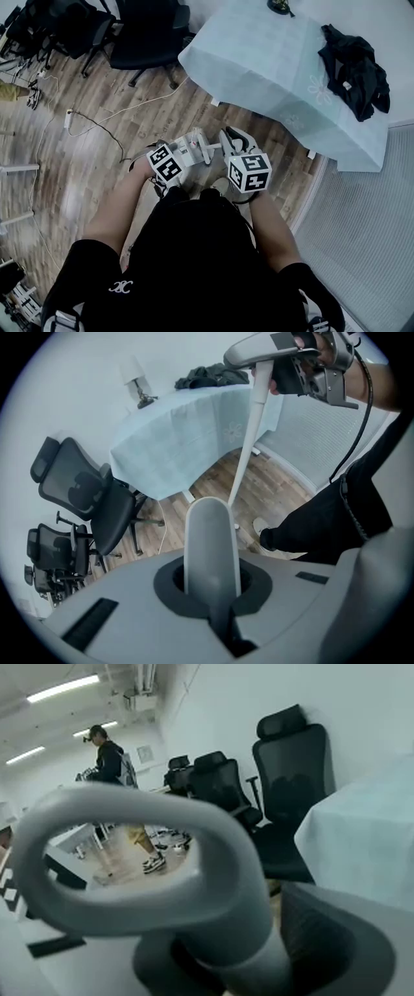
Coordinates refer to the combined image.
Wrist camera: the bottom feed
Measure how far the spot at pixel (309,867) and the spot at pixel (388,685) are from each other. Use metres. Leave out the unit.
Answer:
0.802
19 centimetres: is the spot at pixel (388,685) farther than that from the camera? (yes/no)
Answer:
yes
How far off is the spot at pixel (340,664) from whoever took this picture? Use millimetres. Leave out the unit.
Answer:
549
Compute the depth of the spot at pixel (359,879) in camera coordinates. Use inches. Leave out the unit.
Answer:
14.7
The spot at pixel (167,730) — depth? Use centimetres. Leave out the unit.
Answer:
347.8
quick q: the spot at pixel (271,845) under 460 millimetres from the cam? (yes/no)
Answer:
no
